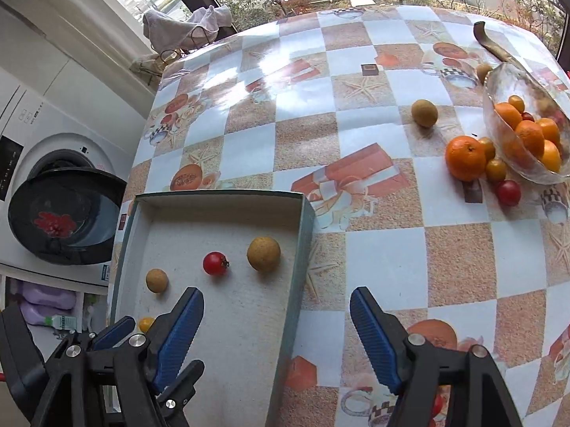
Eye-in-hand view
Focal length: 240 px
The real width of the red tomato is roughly 2.4cm.
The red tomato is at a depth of 20.3cm.
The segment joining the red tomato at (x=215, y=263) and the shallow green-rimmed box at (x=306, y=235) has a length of 8.2cm.
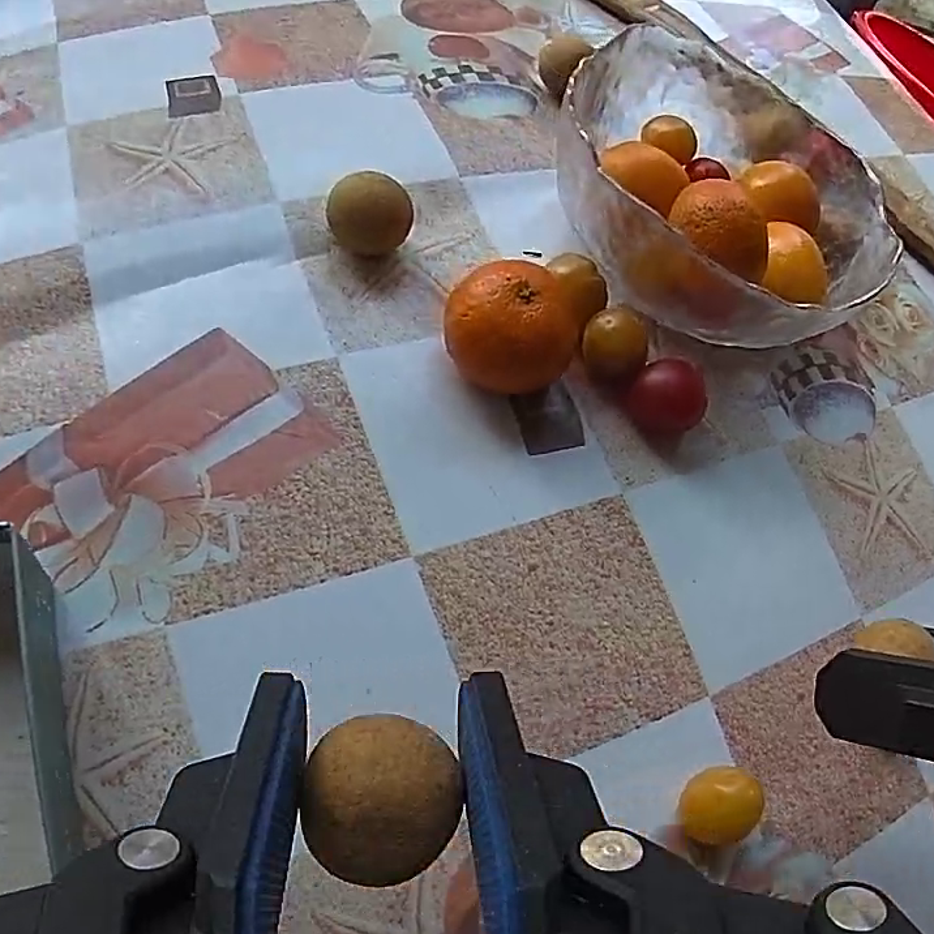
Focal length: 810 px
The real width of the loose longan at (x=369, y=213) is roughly 2.8cm.
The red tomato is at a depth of 22.4cm.
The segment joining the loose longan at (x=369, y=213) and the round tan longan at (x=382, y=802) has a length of 18.1cm.
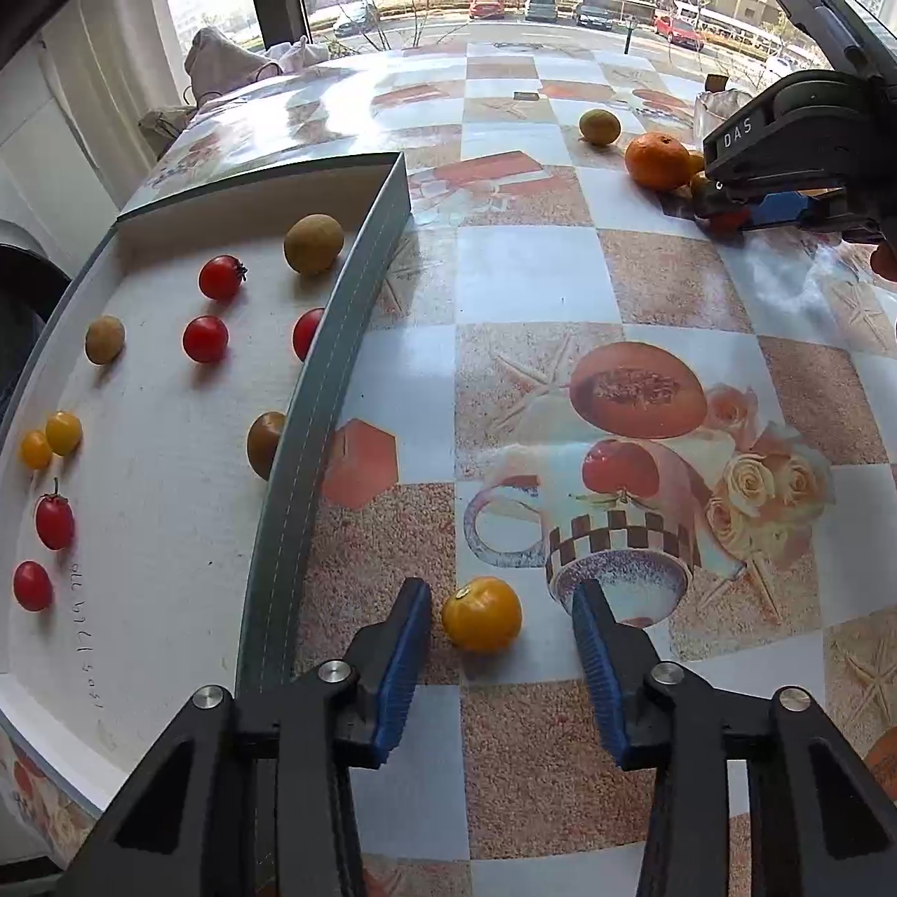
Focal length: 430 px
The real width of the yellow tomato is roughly 2.2cm.
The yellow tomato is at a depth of 10.8cm.
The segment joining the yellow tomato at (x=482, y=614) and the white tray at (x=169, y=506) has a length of 12.5cm.
